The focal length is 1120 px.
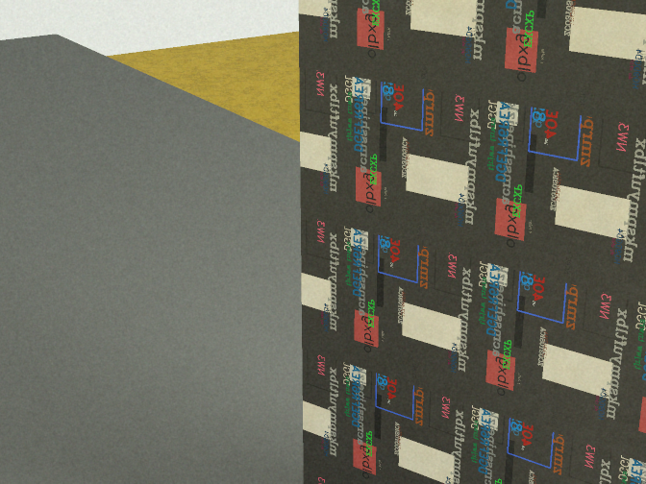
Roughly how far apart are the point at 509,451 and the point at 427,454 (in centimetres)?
3.6

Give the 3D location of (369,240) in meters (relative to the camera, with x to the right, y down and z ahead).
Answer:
(0.017, -0.001, 0.403)

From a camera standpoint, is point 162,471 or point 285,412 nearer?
point 162,471

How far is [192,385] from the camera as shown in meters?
0.686

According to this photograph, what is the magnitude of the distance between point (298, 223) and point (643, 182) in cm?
62.1

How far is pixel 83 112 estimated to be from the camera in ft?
4.161

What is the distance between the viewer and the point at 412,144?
1.244ft

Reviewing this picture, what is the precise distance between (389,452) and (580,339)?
0.331 feet

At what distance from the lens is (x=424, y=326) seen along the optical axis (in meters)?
0.400

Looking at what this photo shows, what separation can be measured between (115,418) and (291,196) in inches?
15.52

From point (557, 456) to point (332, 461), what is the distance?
0.103m

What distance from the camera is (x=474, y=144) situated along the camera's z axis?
365mm

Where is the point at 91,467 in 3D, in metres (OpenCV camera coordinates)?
(-0.124, 0.121, 0.604)

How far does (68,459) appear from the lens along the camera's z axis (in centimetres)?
61.1

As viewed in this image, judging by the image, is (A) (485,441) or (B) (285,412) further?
(B) (285,412)

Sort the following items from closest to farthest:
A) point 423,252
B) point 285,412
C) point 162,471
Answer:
point 423,252, point 162,471, point 285,412

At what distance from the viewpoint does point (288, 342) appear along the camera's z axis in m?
0.739

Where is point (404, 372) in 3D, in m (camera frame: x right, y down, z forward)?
(0.030, 0.048, 0.412)

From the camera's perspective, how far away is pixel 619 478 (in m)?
0.371

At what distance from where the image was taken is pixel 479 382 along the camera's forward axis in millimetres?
393

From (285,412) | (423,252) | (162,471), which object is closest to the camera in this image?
(423,252)

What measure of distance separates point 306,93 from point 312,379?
11.6cm
